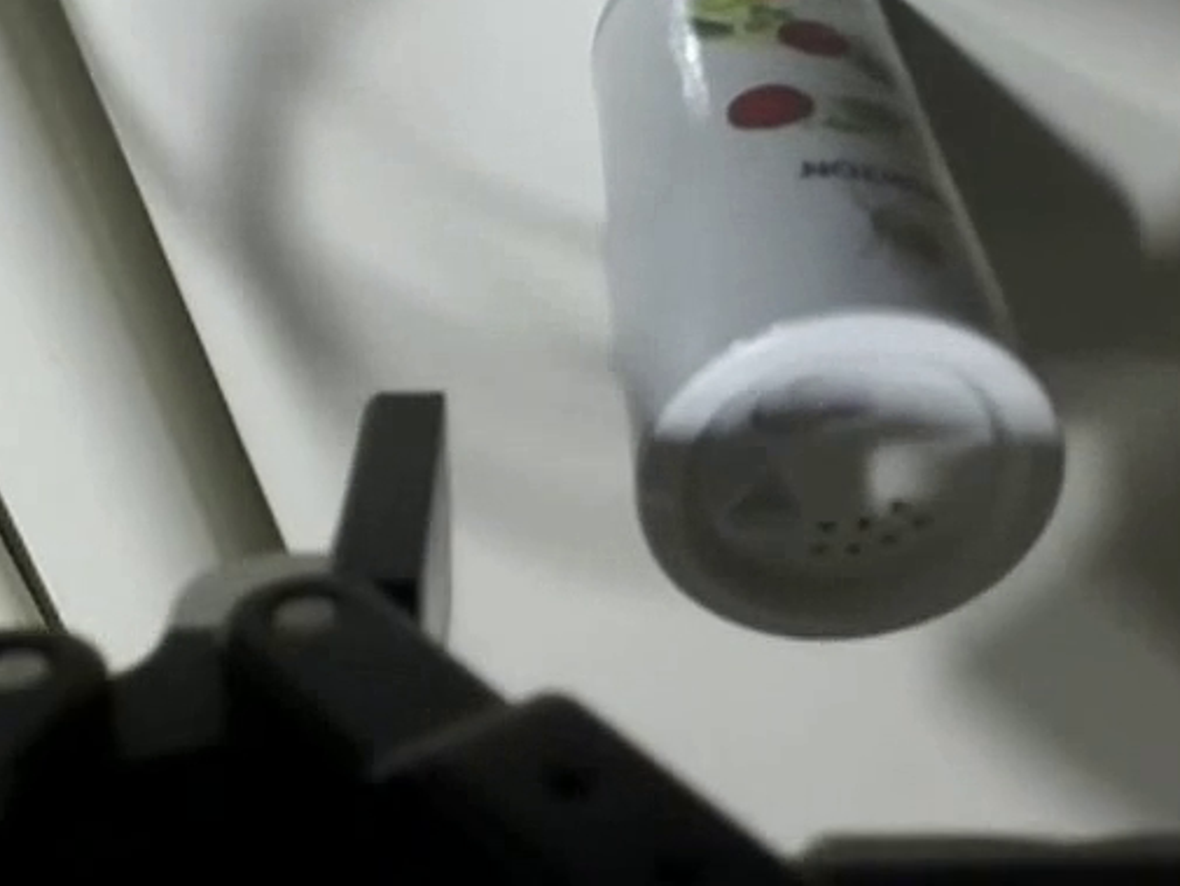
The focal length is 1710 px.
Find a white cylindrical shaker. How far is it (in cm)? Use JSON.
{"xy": [849, 435], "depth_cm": 15.4}
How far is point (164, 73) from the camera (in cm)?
23.4
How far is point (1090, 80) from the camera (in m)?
0.237
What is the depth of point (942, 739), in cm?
31.0
